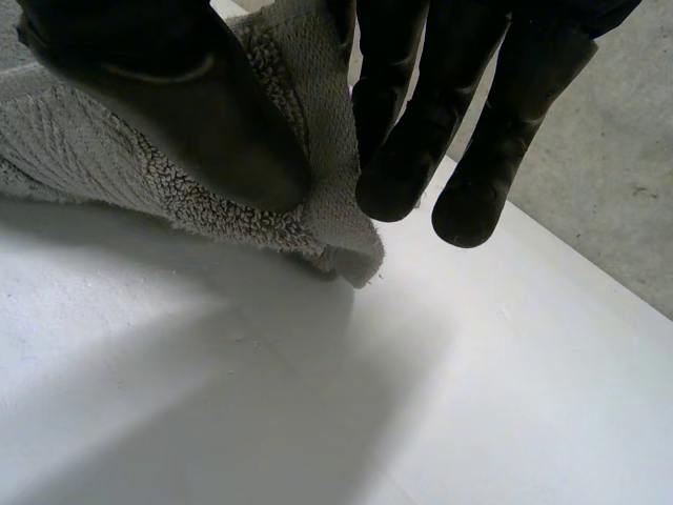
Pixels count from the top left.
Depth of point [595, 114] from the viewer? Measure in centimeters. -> About 53.5 centimeters.
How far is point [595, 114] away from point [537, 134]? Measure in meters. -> About 0.071 meters.
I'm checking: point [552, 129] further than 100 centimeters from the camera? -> No.
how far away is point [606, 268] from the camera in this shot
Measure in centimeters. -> About 55.9 centimeters.
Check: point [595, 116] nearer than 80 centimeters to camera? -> Yes.
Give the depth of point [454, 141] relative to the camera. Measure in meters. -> About 0.635 meters.
